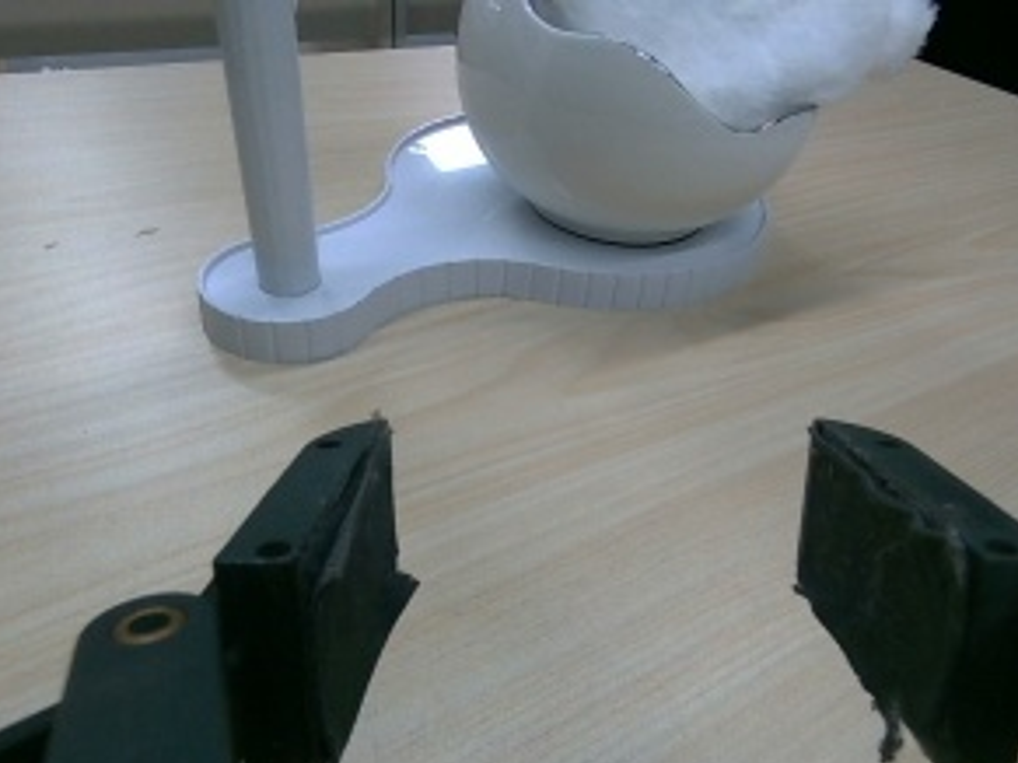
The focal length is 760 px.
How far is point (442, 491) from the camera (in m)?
0.204
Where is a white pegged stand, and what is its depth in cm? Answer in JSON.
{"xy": [449, 239], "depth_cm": 28.2}
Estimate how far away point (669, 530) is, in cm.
20.2
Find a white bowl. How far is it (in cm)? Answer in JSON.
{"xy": [596, 134], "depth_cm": 24.2}
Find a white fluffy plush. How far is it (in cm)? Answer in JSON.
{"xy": [767, 57], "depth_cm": 25.4}
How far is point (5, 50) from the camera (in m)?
1.335
